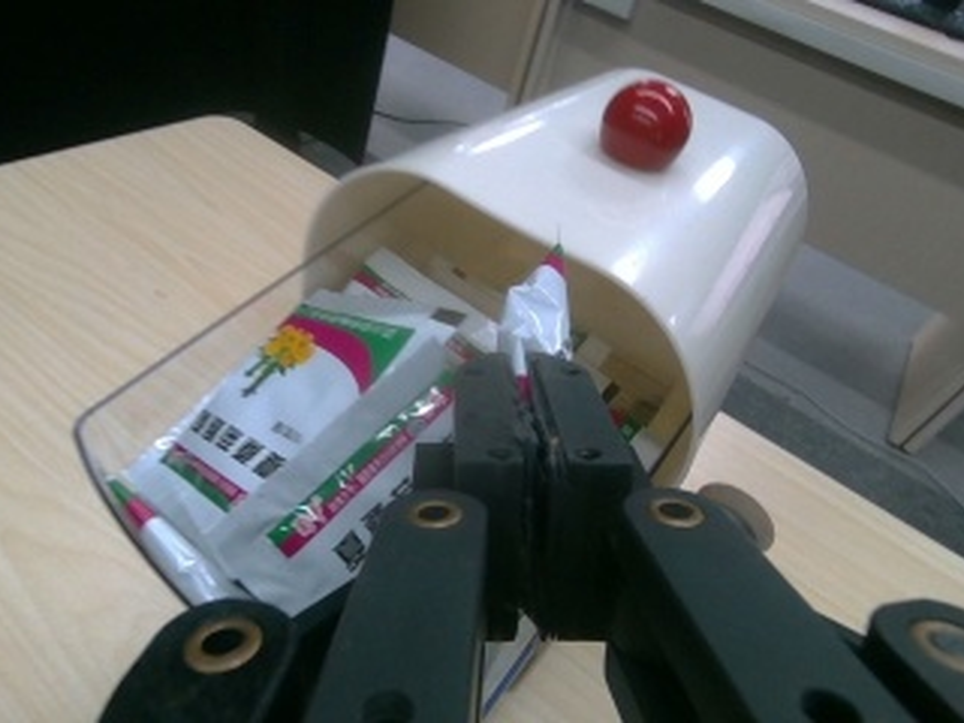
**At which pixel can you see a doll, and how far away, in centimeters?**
I'd need a view that shows the doll, and this one doesn't.

**Give a pixel on a silvery packet, and its distance along the optical axis in centimeters.**
x=537, y=308, 13.6 cm

**Where in the image do you see a red knob, and how far from the camera (in centimeters)?**
x=646, y=122, 18.4 cm

